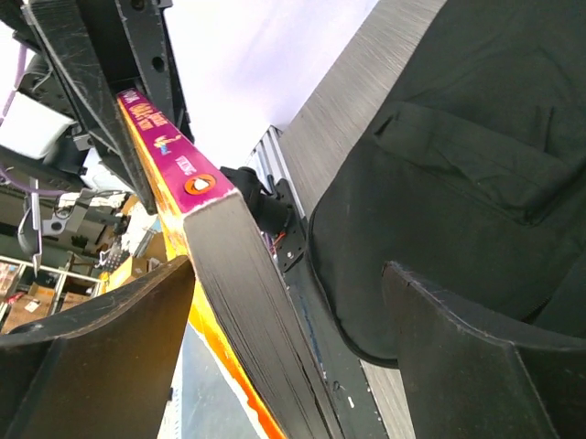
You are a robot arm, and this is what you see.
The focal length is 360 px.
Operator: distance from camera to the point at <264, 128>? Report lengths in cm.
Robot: 85.0 cm
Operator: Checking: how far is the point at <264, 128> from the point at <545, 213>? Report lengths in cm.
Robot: 68.3 cm
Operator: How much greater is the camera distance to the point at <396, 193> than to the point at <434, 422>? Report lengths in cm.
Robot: 28.3 cm
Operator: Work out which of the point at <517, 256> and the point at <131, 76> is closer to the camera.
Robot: The point at <131, 76>
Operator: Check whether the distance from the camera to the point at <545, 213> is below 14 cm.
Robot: No
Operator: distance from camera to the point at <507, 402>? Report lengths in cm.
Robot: 6.3 cm
